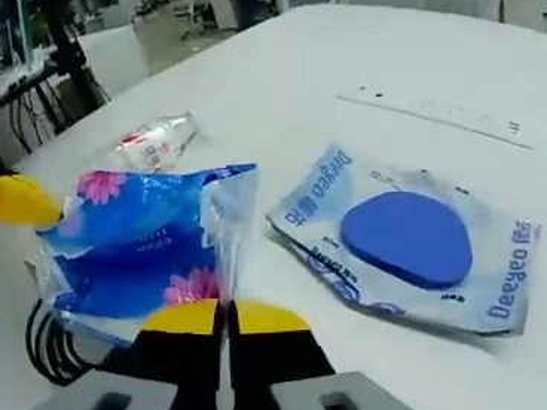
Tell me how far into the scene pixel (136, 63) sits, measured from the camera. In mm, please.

around 1762 millimetres

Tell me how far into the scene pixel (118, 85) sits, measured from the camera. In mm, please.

around 1740 millimetres

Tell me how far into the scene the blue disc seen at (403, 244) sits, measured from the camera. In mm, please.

around 220 millimetres

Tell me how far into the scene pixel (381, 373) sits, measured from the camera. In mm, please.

around 170 millimetres

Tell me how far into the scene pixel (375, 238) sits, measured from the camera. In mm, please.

around 231 millimetres

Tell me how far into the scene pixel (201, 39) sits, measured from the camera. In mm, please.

around 3770 millimetres

